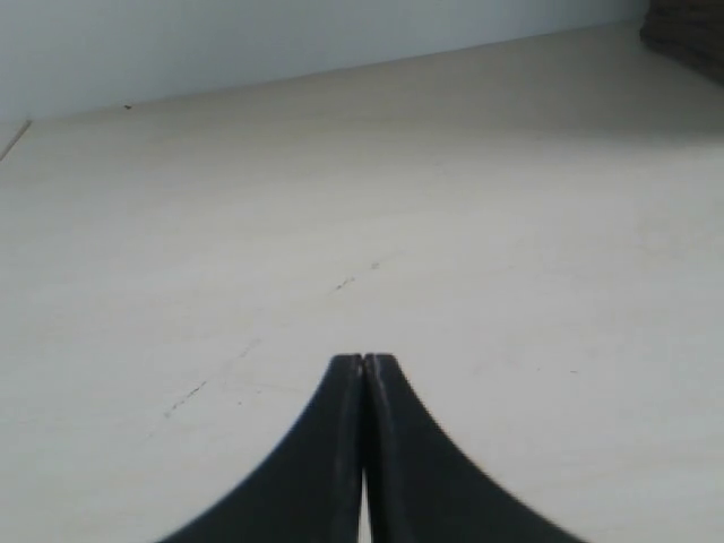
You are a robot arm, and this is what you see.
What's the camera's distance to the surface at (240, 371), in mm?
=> Maybe 326 mm.
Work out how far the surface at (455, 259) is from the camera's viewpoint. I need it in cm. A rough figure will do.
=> Roughly 38 cm.
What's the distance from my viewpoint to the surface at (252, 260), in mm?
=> It's 406 mm away.
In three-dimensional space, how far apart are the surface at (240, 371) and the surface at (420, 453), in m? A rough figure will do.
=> Roughly 0.26 m.
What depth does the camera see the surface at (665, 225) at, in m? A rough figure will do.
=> Approximately 0.38 m.
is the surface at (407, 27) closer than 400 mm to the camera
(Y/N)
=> N
